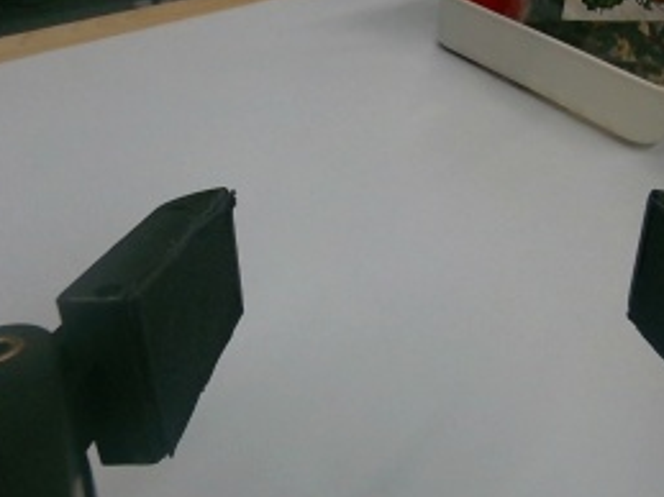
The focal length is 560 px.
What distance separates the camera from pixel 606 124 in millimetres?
400

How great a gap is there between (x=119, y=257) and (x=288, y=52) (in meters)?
0.398

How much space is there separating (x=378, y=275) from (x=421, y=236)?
0.040 meters

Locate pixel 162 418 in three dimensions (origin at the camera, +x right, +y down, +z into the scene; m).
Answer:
(-0.023, 0.023, 0.079)

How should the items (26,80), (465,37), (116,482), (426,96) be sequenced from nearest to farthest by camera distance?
1. (116,482)
2. (26,80)
3. (426,96)
4. (465,37)

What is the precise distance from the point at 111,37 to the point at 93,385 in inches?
16.73

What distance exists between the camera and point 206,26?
0.468 m

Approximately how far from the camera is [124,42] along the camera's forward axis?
43.5 centimetres

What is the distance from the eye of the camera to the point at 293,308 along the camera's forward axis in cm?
26.4

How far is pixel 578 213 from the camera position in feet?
1.091

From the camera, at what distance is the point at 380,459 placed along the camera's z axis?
21.3cm

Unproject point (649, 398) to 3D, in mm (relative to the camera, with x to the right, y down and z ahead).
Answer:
(147, 69, 240)

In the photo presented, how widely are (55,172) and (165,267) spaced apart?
0.900 ft

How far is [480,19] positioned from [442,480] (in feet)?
1.183

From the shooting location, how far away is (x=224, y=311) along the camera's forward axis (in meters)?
0.098

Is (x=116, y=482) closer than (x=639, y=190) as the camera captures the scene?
Yes

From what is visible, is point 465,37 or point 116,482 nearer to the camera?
point 116,482

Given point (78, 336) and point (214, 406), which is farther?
point (214, 406)

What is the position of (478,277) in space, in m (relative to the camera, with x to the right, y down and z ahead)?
(0.077, 0.015, 0.286)

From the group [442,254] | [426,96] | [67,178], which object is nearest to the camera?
[442,254]

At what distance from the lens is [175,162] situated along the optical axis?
0.336 meters

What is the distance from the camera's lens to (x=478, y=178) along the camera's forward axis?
351 millimetres

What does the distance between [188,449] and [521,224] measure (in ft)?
0.713
